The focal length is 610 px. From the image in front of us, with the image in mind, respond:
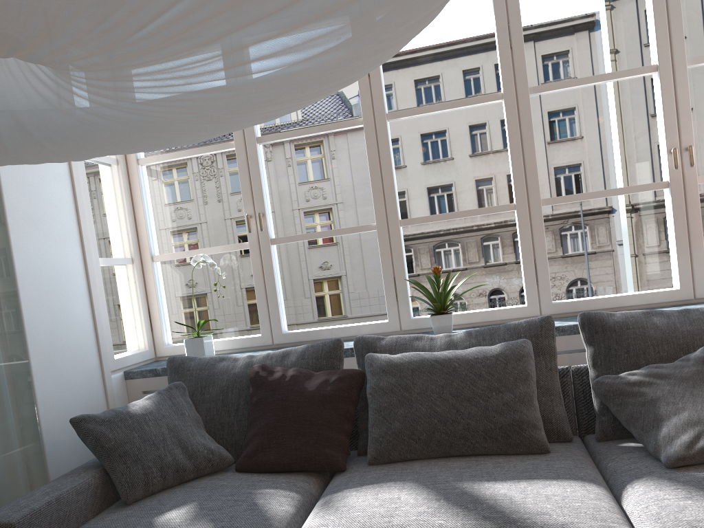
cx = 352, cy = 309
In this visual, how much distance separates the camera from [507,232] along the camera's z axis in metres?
55.5

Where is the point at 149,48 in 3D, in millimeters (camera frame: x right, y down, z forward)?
(-233, -301, 699)

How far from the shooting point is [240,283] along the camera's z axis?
6272 centimetres

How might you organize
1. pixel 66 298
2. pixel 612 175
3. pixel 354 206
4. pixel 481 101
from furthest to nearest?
pixel 354 206 → pixel 612 175 → pixel 481 101 → pixel 66 298

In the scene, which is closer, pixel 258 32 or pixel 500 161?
pixel 258 32

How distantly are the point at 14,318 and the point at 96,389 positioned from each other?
58cm

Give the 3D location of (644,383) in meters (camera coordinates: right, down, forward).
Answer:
(1.01, 0.26, 2.11)

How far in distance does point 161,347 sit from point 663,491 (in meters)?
2.56

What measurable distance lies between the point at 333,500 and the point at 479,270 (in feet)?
185

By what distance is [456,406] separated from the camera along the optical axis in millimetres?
2224

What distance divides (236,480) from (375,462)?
0.52 metres

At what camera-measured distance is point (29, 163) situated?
1.20m

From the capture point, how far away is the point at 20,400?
2375 mm

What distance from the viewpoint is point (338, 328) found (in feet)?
10.4

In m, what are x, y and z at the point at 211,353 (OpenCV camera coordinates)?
(-0.72, 0.22, 3.12)

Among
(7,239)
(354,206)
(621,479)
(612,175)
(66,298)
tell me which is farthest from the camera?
(354,206)

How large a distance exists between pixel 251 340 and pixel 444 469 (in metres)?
1.50

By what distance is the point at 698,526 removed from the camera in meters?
1.52

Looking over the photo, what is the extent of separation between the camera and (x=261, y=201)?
10.4 ft

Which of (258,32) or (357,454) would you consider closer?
(258,32)

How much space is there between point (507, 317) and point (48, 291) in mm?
2101

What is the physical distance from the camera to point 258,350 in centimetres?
320
